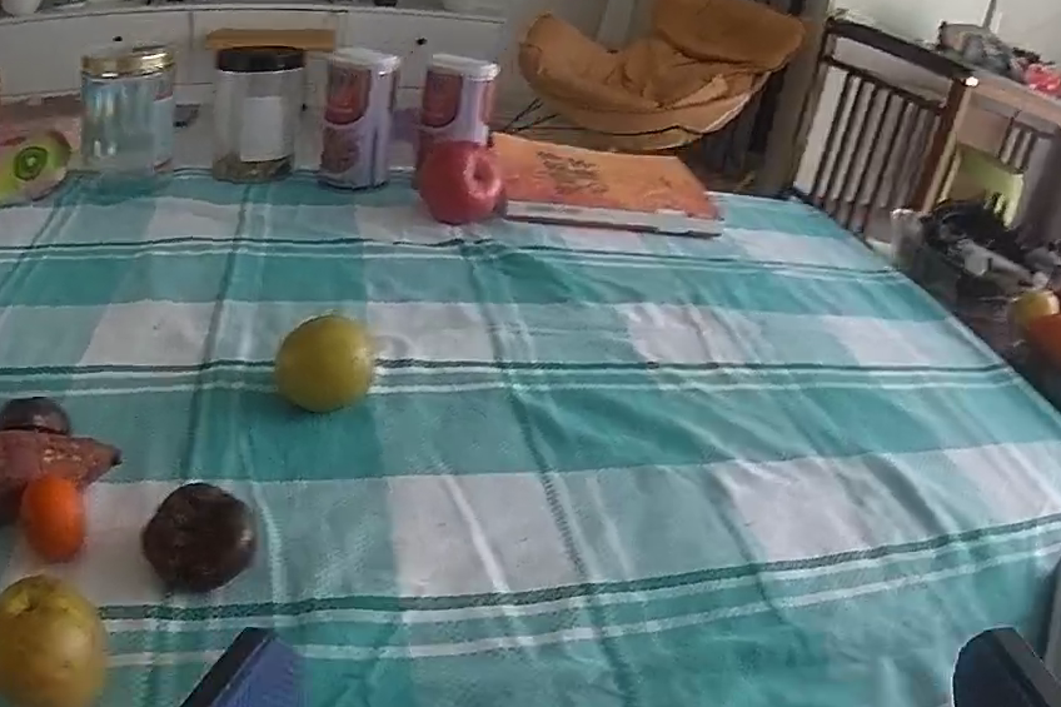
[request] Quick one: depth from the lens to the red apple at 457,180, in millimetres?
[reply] Approximately 580 millimetres.
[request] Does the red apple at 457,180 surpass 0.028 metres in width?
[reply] yes
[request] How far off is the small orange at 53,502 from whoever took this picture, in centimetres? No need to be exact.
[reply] That's 24 centimetres.
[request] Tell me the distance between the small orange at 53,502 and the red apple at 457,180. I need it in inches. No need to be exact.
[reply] That's roughly 16 inches.
